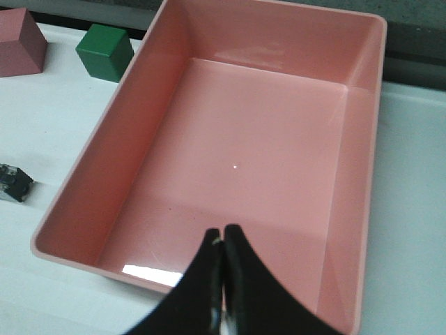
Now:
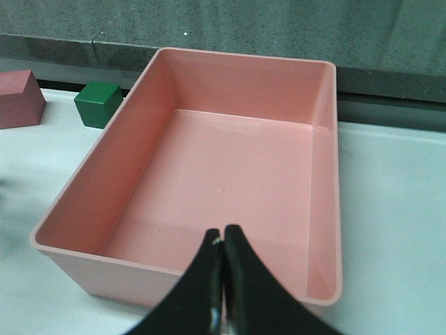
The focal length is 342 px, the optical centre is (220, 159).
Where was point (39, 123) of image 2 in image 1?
[41, 70]
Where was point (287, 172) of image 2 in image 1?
[312, 146]
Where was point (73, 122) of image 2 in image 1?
[78, 71]
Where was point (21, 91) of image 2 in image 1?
[17, 39]
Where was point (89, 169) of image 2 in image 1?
[91, 156]
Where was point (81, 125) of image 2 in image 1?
[87, 75]
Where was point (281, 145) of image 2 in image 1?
[308, 110]
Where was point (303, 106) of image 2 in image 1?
[340, 64]
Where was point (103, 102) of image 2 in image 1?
[108, 54]
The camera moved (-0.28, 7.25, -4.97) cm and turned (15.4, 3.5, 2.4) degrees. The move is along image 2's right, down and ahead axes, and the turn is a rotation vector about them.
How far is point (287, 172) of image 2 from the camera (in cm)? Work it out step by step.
Match in image 1: (312, 146)
Lens distortion: small
Without the rotation = (312, 146) rotated by (-15.4, -3.5, -2.4) degrees = (293, 235)
Disparity in y = 235 - 172 = 63 px
Pixels from centre = 235 - 159 = 76 px
Depth = (focal length * move down - pixels from centre * move ahead) / disparity = (342 * 7.25 - 76 * (-4.97)) / 63 = (2479.5 - (-377.72)) / 63 = 2857.22 / 63 = 45.4 cm
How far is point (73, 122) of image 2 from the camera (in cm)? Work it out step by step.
Match in image 1: (78, 71)
Lens distortion: small
Without the rotation = (78, 71) rotated by (-15.4, -3.5, -2.4) degrees = (56, 170)
Disparity in y = 170 - 122 = 48 px
Pixels from centre = 170 - 159 = 11 px
Depth = (focal length * move down - pixels from centre * move ahead) / disparity = (342 * 7.25 - 11 * (-4.97)) / 48 = (2479.5 - (-54.67)) / 48 = 2534.17 / 48 = 52.8 cm
